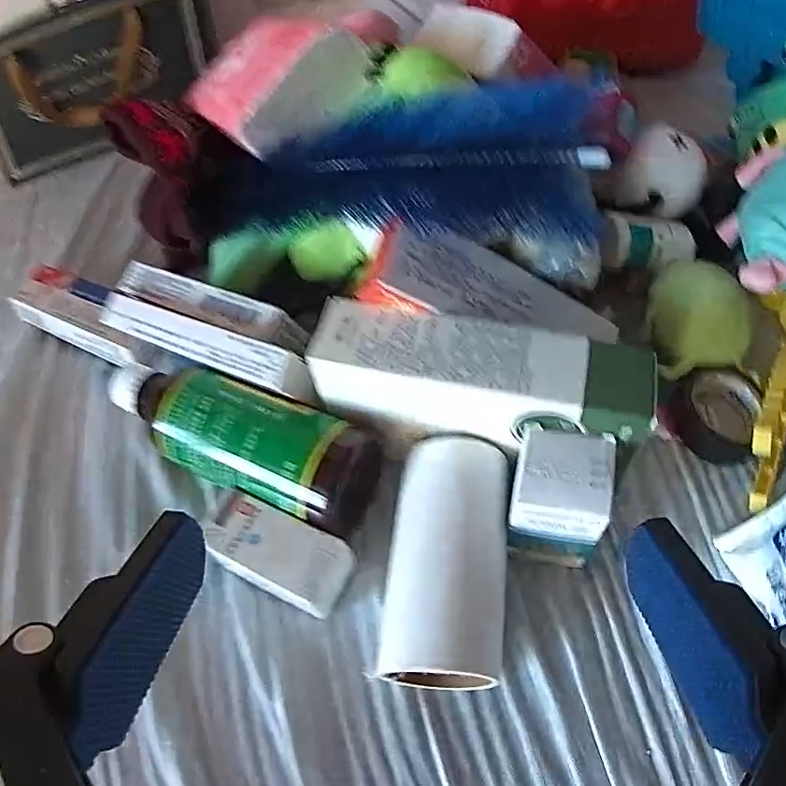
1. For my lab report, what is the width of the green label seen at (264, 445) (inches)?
1.8
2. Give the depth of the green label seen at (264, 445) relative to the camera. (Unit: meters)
0.250
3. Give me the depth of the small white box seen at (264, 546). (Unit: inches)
9.5
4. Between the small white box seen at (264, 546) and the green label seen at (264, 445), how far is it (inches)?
1.8
